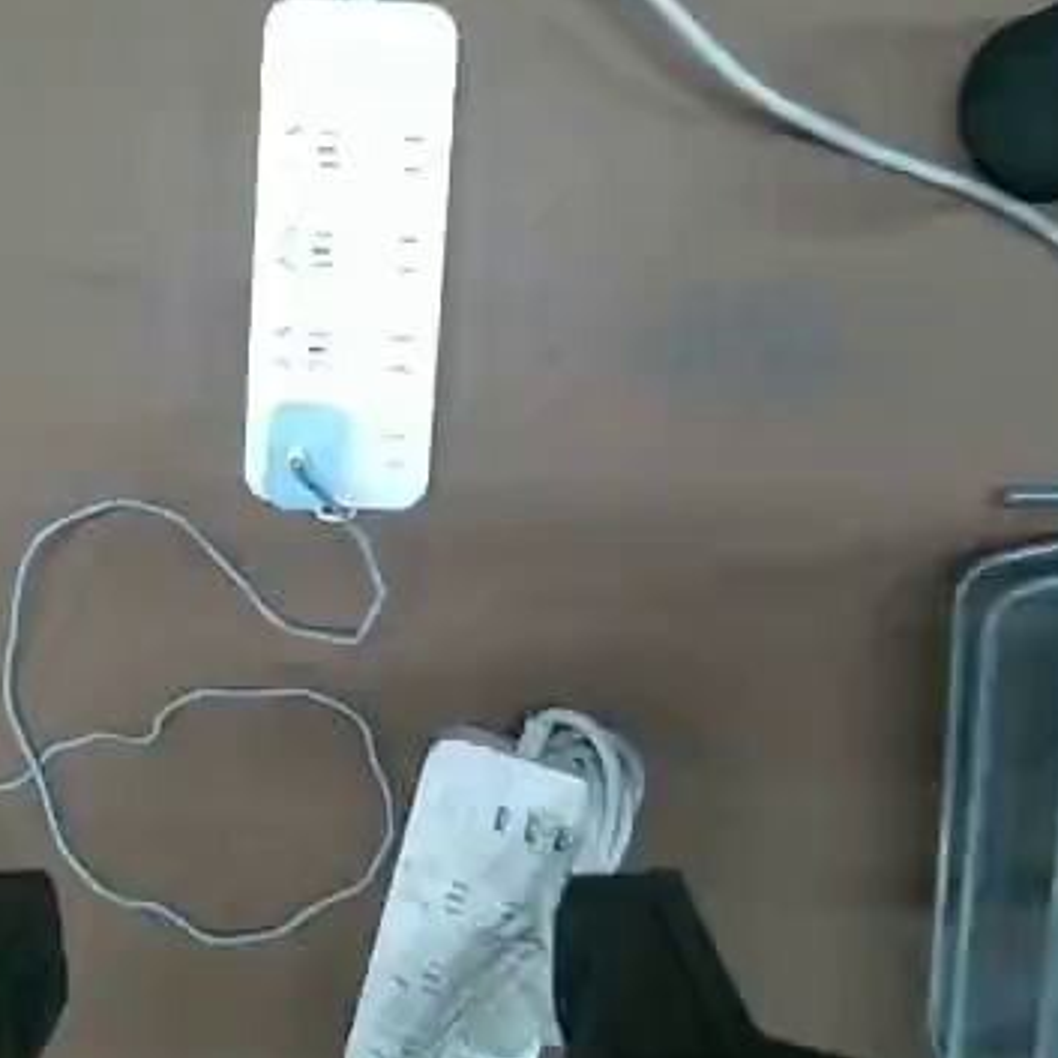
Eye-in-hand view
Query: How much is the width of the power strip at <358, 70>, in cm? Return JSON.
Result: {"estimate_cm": 7.9}
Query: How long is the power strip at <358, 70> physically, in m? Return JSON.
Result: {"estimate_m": 0.209}
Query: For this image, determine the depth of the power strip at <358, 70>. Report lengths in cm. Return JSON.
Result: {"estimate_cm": 48.3}
